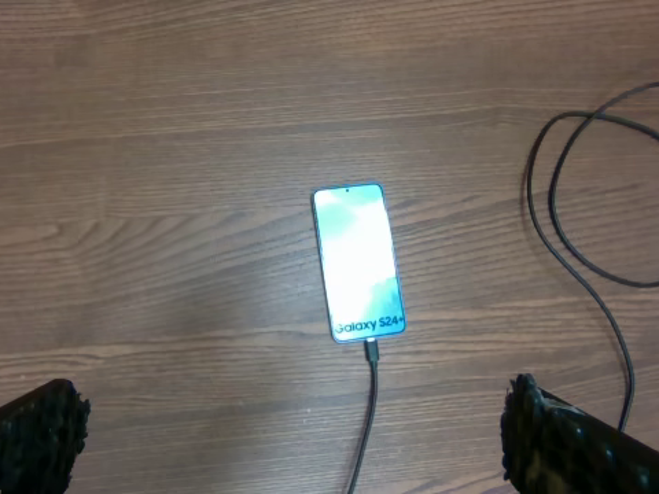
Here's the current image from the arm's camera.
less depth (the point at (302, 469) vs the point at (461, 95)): the point at (302, 469)
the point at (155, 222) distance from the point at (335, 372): 0.236 meters
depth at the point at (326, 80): 0.497 meters
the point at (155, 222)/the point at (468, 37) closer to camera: the point at (155, 222)
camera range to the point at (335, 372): 0.446 meters
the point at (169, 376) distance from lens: 0.421 meters
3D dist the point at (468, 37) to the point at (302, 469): 0.509 meters
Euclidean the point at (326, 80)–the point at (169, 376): 0.354 meters
